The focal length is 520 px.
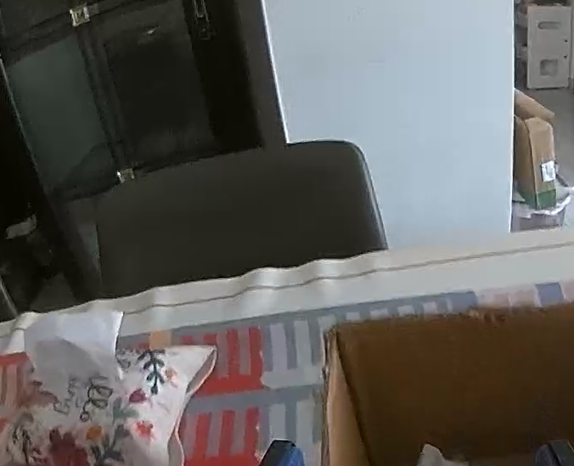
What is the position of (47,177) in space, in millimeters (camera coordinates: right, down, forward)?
(-781, -199, 1560)

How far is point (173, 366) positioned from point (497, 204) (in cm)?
122.1

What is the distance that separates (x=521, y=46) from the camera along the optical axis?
124.96 inches

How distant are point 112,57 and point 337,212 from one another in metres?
1.03

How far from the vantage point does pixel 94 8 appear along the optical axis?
128.0 cm

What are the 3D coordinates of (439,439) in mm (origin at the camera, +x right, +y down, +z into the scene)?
(99, 138, 319)

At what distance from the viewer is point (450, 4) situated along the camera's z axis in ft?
3.75

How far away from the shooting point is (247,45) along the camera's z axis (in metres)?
1.22

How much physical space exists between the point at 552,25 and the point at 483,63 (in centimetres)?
229.7

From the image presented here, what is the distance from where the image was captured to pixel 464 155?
1.35 meters

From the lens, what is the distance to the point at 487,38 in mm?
1180

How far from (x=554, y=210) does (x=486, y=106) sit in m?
0.45

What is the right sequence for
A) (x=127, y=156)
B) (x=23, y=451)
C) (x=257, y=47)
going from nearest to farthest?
(x=23, y=451) < (x=257, y=47) < (x=127, y=156)

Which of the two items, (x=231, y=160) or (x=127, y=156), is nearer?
(x=231, y=160)

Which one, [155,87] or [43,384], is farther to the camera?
[155,87]

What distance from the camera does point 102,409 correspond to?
0.40 metres

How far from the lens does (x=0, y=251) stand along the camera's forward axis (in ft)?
7.02

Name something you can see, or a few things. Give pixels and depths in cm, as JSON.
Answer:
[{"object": "floral tissue pouch", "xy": [104, 413], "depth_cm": 39.6}]
